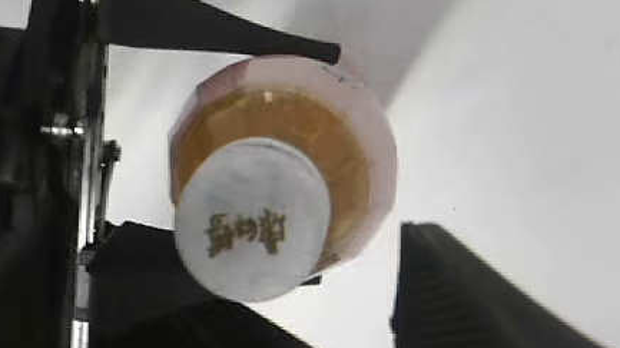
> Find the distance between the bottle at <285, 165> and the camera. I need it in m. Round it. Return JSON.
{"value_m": 0.13}
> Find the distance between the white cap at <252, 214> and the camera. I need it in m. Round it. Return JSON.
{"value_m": 0.13}
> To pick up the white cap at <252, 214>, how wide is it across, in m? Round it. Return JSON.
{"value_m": 0.03}
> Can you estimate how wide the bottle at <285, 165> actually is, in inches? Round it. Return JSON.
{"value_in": 2}
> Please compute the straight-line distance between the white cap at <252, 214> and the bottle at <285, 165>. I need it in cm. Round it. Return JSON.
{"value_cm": 1}
